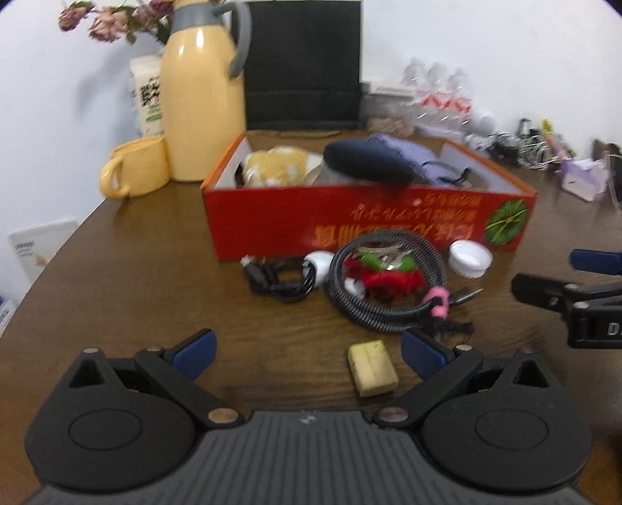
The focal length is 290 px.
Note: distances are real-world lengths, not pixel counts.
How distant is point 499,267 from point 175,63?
490 millimetres

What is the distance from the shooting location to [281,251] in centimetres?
25.0

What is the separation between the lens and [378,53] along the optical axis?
1.782 ft

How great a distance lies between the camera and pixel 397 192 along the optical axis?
219 mm

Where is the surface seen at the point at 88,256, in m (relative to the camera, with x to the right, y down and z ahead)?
(-0.253, -0.003, 0.263)

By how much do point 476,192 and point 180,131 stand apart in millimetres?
401

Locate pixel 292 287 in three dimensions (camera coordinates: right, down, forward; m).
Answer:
(-0.012, 0.020, 0.208)

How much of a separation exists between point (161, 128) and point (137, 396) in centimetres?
52.1

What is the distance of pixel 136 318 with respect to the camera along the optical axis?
0.641 feet

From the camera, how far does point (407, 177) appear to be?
0.660ft

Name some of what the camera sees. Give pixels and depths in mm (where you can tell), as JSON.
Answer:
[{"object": "pale yellow block", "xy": [373, 367], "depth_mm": 154}, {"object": "black cord", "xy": [278, 278]}, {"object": "red-and-green trinket", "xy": [388, 278], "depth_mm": 193}, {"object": "yellow plush toy", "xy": [278, 166], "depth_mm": 285}]

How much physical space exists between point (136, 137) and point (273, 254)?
60.3 cm

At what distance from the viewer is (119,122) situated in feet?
1.823

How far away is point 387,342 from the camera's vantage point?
0.600ft

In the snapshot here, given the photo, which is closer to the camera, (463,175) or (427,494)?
(427,494)

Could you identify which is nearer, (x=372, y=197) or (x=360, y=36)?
(x=372, y=197)

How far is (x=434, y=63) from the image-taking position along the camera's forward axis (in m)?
0.542

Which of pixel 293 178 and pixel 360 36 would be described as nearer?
pixel 293 178
